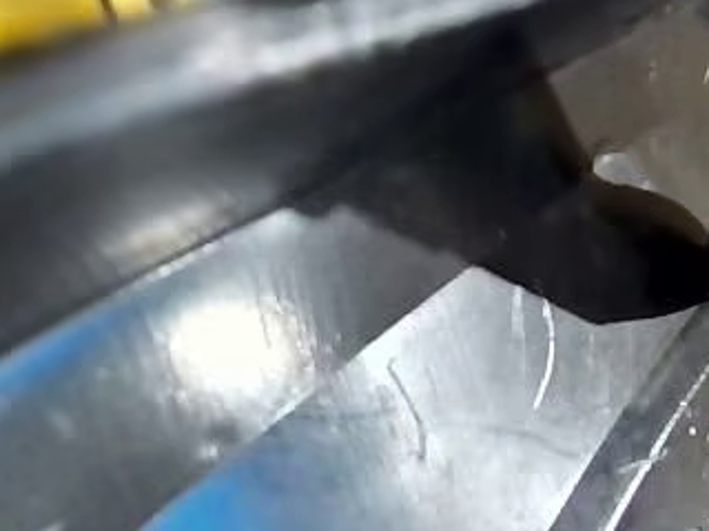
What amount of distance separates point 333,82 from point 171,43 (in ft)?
0.079

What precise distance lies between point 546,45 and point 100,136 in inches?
2.66

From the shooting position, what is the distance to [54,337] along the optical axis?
0.377 feet

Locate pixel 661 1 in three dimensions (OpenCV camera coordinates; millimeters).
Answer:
(51, -44, 105)

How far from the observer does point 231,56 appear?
0.252ft

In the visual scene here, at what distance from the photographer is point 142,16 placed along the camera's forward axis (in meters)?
0.076

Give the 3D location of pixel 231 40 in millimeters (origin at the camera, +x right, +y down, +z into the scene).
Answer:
(-13, -24, 76)

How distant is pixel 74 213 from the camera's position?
9.2cm

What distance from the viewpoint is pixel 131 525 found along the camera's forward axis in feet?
0.366

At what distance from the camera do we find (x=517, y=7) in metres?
0.095

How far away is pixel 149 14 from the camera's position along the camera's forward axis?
0.077 m

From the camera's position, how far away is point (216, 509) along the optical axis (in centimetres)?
11.4

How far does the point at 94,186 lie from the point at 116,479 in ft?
0.163

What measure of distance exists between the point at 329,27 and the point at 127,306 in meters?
0.060

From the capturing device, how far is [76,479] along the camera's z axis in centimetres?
11.1

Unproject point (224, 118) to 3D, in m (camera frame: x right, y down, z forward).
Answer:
(-0.015, -0.018, 0.086)

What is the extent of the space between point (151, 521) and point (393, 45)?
8.3 cm
